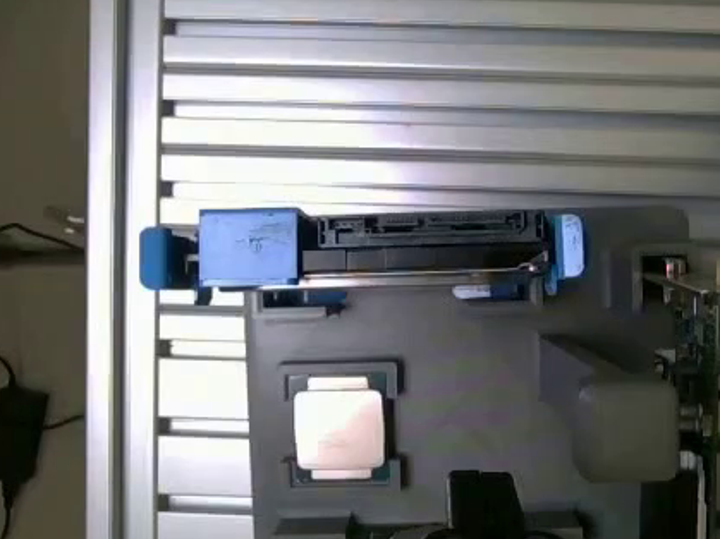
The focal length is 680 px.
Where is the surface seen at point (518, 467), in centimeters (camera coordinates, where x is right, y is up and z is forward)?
(7.7, -9.6, 31.9)

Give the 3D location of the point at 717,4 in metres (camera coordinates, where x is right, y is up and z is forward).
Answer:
(0.175, 0.131, 0.320)

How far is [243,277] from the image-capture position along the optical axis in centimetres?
17.7

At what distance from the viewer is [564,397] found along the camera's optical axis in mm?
243

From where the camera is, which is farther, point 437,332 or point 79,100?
point 79,100

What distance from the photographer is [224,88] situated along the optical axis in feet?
1.139

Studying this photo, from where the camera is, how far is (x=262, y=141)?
34.4cm

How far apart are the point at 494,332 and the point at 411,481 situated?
83 mm

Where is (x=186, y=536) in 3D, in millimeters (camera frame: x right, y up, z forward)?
(-88, -136, 347)

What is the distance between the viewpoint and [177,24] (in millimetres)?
352

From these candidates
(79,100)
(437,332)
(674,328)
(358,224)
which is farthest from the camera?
(79,100)

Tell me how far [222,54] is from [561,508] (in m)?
0.279

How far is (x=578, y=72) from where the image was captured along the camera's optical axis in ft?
1.073

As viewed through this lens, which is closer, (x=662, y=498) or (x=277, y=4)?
(x=662, y=498)

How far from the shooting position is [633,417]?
18.1 cm

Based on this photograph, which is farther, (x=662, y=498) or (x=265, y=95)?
(x=265, y=95)

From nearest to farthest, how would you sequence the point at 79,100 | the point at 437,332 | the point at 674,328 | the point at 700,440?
the point at 700,440 → the point at 674,328 → the point at 437,332 → the point at 79,100

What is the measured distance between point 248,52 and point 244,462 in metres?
0.205

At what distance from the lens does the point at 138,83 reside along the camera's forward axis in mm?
353

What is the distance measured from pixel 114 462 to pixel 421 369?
0.165 meters

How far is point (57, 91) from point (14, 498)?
2.394 ft

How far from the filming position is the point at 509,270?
0.581 feet

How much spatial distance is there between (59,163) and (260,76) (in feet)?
3.336
